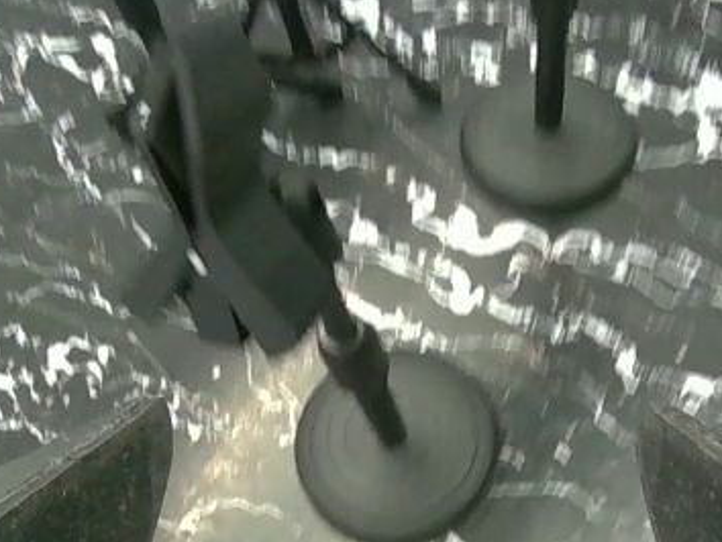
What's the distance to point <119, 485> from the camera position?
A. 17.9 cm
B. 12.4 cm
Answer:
B
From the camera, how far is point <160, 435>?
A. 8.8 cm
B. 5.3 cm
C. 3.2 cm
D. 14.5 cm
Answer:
D
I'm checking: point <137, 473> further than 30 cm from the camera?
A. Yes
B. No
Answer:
B
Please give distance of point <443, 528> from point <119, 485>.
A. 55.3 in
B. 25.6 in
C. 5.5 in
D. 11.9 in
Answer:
D
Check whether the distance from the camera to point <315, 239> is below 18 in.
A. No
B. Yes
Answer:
B
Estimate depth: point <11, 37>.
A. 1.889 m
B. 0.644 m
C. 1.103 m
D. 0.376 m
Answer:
B
